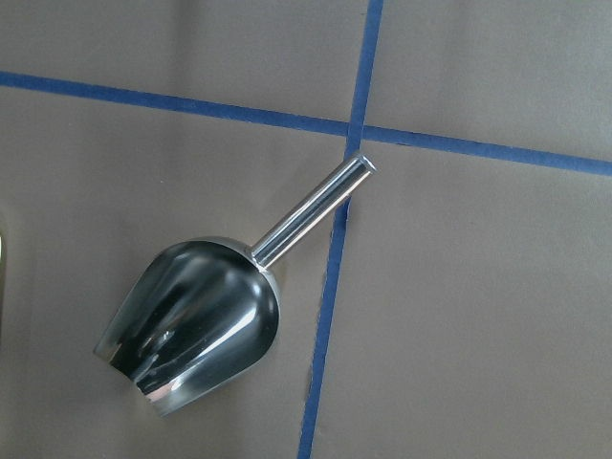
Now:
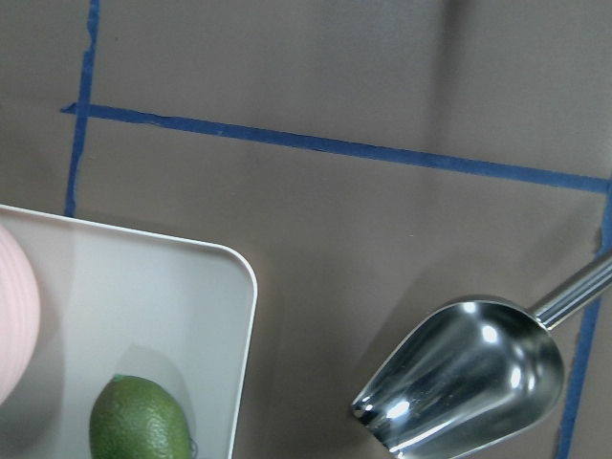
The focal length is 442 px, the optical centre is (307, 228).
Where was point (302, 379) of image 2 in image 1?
[60, 332]
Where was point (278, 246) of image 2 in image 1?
[25, 195]
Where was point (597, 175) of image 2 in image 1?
[336, 118]
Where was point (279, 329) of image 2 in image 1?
[32, 282]
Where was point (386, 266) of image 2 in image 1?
[138, 213]
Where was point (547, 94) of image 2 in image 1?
[287, 36]
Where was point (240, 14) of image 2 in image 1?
out of view
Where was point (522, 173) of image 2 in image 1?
[266, 117]
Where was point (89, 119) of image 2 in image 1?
out of view
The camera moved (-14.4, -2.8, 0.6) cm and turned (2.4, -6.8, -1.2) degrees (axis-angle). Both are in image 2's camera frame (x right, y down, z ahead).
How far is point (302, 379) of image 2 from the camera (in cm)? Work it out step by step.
Same point in image 1: (60, 332)
Lens distortion: small
Corrected for the turn = (60, 332) rotated by (-2.4, 6.8, 1.2) degrees = (121, 341)
Disparity in x = 121 - 302 = -181 px
Pixels from centre = 121 - 307 = -186 px
Depth = (focal length × move right - pixels from centre × move ahead) / disparity = (442 × (-14.4) - (-186) × 0.6) / (-181) = (-6364.8 - (-111.6)) / (-181) = -6253.2 / (-181) = 34.5 cm
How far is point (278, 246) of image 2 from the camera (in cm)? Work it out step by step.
Same point in image 1: (25, 195)
Lens distortion: small
Corrected for the turn = (25, 195) rotated by (-2.4, 6.8, 1.2) degrees = (95, 210)
Disparity in x = 95 - 278 = -183 px
Pixels from centre = 95 - 307 = -212 px
Depth = (focal length × move right - pixels from centre × move ahead) / disparity = (442 × (-14.4) - (-212) × 0.6) / (-183) = (-6364.8 - (-127.2)) / (-183) = -6237.6 / (-183) = 34.1 cm
